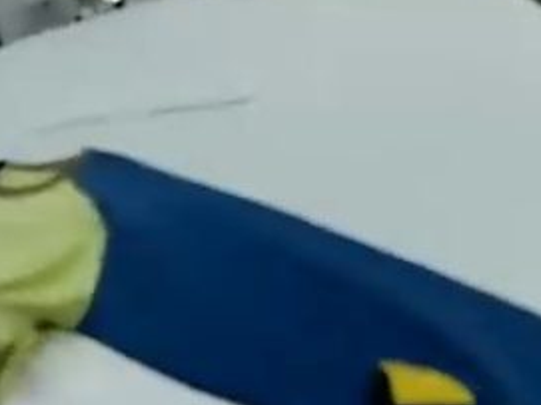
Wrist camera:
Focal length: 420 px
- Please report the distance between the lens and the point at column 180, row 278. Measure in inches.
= 9.8
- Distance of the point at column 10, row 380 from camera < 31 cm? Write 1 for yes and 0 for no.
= 1
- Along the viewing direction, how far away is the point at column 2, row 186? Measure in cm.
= 36.6
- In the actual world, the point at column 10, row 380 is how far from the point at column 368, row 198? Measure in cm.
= 25.5
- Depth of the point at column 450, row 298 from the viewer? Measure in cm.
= 20.9
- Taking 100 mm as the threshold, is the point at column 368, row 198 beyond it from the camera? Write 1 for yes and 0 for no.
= 1
